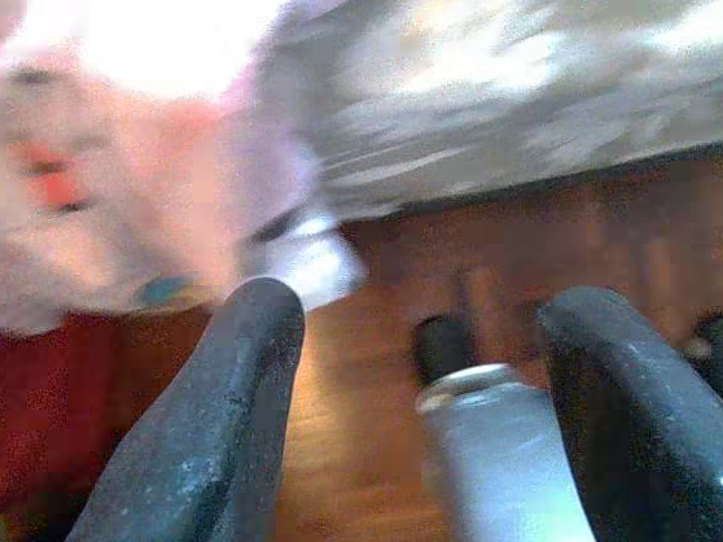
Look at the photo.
Operator: camera-to-point column 483, row 136 minus camera-to-point column 22, row 27?
Options: 3 inches | 4 inches
Robot: 4 inches
Operator: I want the one farther from the camera, point column 202, row 410 or point column 367, row 48.
Options: point column 367, row 48 | point column 202, row 410
Robot: point column 367, row 48
Operator: Distance from point column 22, row 27 to point column 638, row 403?
Options: 16 inches | 5 inches | 9 inches | 3 inches
Robot: 9 inches
Operator: What depth would a depth sensor at the camera report for point column 106, row 62?
Options: 16 inches | 33 inches | 7 inches | 70 inches
Robot: 7 inches
Operator: Measure point column 106, row 62 to point column 649, row 418, straight line.
Options: 8 inches | 5 inches
Robot: 8 inches
Operator: How far is point column 367, row 48 from point column 483, row 136?
Options: 3 inches | 6 inches
Robot: 3 inches
